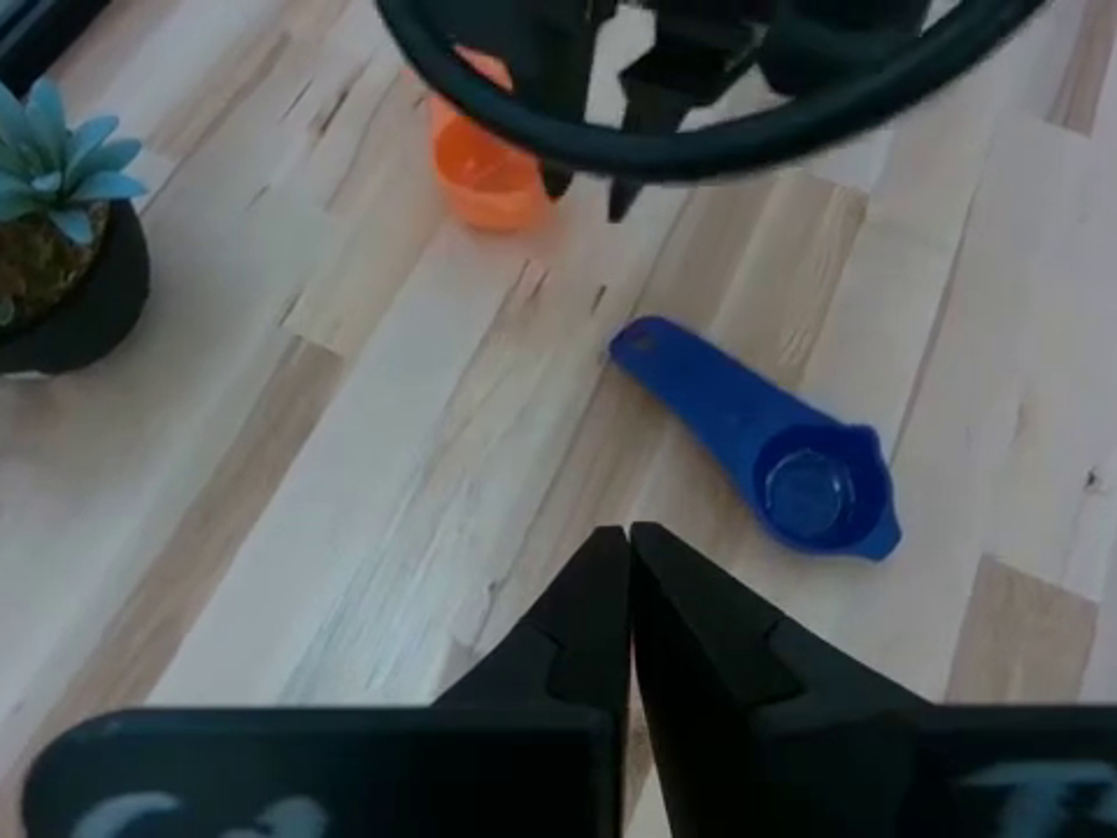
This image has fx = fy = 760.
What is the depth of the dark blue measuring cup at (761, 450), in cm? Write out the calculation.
Actual size ≈ 10.4 cm
Opposite edges: (651, 392), (898, 523)
Size in pixels = sqrt((898 - 651)^2 + (523 - 392)^2) = 280 px
Distance from the camera = focal length * actual size / size in pixels = 760 * 10.4 / 280 = 28.2 cm
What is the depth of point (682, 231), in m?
0.349
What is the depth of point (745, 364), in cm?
32.4
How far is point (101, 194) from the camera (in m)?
0.260
